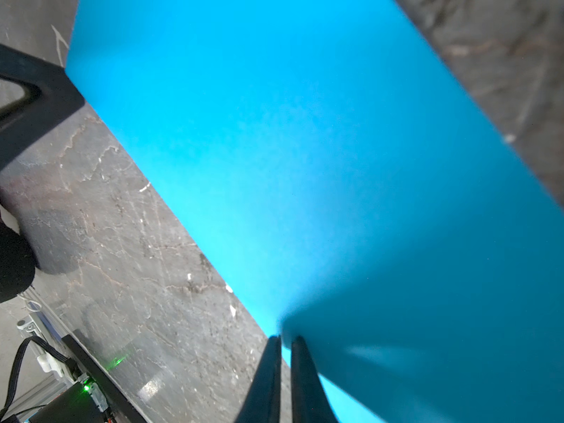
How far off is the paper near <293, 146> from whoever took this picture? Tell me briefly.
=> The range from the camera to the paper near <293, 146> is 6.7 cm.
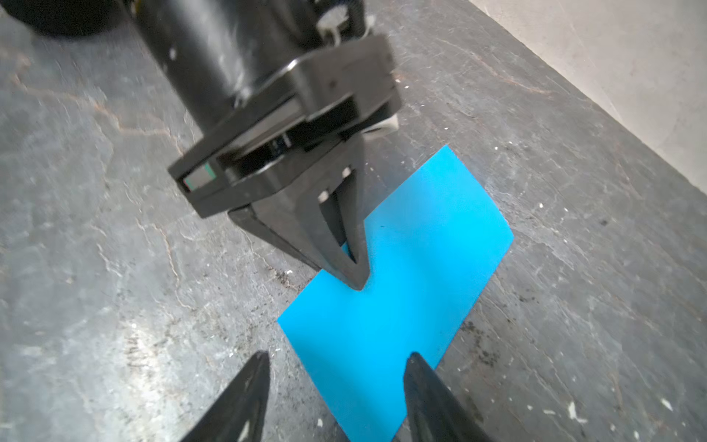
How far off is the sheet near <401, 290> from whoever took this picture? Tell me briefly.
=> The range from the camera to the sheet near <401, 290> is 16.8 cm.
